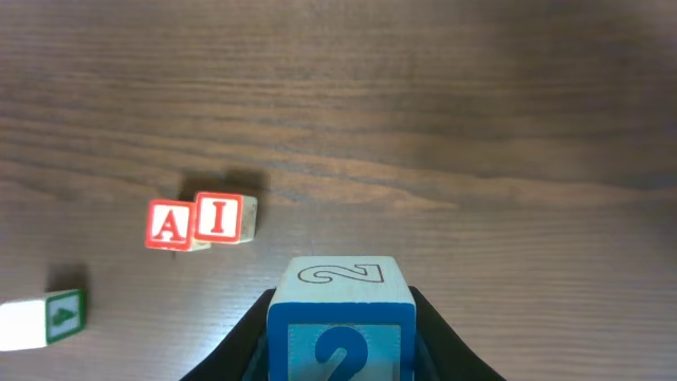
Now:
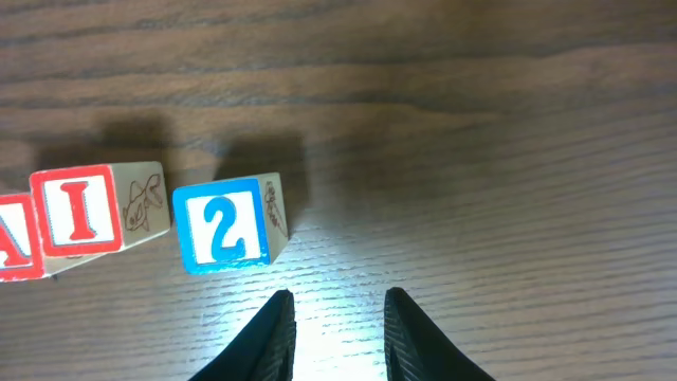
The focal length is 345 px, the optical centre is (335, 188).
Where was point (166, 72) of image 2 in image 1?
[272, 148]
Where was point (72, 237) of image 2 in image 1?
[211, 231]
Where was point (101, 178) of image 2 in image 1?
[235, 202]
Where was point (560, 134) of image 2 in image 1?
[490, 223]
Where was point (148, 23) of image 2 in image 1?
[268, 120]
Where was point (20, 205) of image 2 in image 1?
[187, 208]
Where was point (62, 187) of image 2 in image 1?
[213, 203]
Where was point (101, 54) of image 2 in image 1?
[236, 132]
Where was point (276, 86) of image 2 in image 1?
[333, 167]
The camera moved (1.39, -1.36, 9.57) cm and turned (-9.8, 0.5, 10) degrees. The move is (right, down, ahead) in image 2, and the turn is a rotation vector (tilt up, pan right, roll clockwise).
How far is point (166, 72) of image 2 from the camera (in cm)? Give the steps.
In image 1: (272, 148)
Lens distortion: small
Corrected for the turn = (272, 148) rotated by (9.8, -0.5, -10) degrees = (255, 99)
Shift in x = 255 - 166 = 89 px
Pixels from centre = 255 - 335 = -80 px
Depth = (focal length × move right - pixels from centre × move ahead) / shift = (345 × 1.39 - (-80) × 9.57) / 89 = (479.55 - (-765.6)) / 89 = 1245.15 / 89 = 14.0 cm
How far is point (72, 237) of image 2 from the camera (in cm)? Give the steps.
In image 1: (211, 231)
Lens distortion: small
Corrected for the turn = (211, 231) rotated by (9.8, -0.5, -10) degrees = (213, 193)
Shift in x = 213 - 72 = 141 px
Pixels from centre = 213 - 335 = -122 px
Depth = (focal length × move right - pixels from centre × move ahead) / shift = (345 × 1.39 - (-122) × 9.57) / 141 = (479.55 - (-1167.54)) / 141 = 1647.09 / 141 = 11.7 cm
